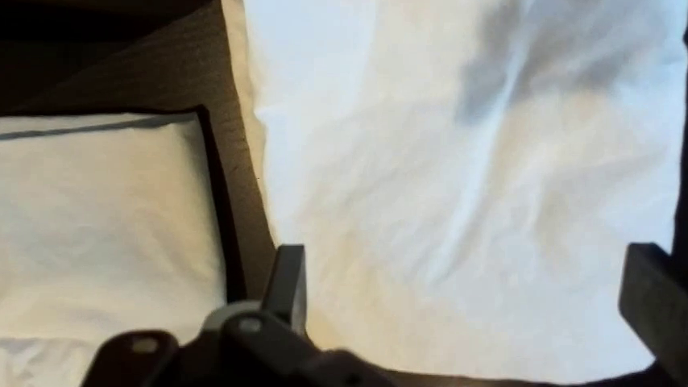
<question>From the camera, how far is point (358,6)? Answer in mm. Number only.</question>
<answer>225</answer>
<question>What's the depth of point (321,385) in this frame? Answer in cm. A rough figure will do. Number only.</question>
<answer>9</answer>
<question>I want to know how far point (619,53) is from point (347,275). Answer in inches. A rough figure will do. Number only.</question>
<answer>6</answer>
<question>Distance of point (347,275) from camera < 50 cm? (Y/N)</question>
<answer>Y</answer>
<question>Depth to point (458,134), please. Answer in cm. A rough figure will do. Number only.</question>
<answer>24</answer>
